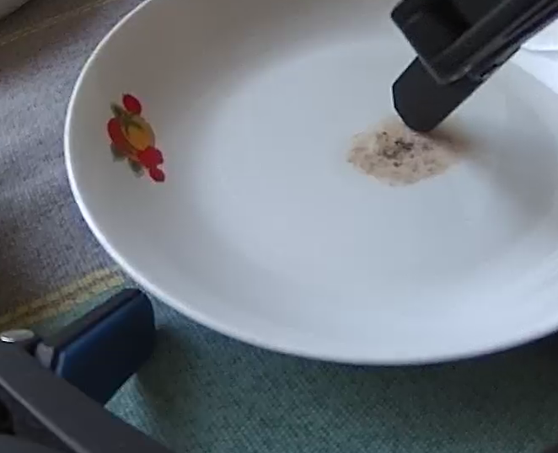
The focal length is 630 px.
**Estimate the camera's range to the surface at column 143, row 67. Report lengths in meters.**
0.190 m

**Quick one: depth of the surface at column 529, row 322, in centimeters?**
11.8 cm

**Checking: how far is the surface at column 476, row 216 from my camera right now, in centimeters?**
16.0 cm

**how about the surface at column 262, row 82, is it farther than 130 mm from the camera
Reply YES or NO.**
YES

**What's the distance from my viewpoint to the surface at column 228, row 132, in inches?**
7.5 in

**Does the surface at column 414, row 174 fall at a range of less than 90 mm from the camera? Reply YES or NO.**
NO

